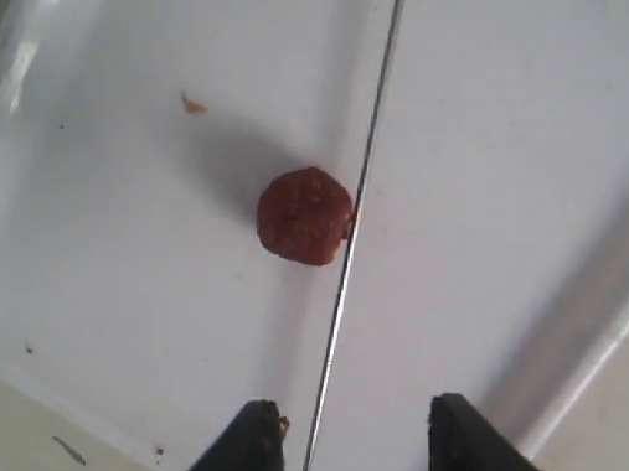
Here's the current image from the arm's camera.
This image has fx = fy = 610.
> Left or right: which way must the jaws travel to line up with the tray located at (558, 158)?
Right, that's it.
> How far forward must the end effector still travel before its fingertips draw even with the metal skewer? [m]
0.071 m more.
> What's the approach-axis offset to the tray from the fingertips? [m]
Approximately 0.073 m.
> lateral offset of the metal skewer from the gripper fingers? [m]
Approximately 0.003 m to the left.
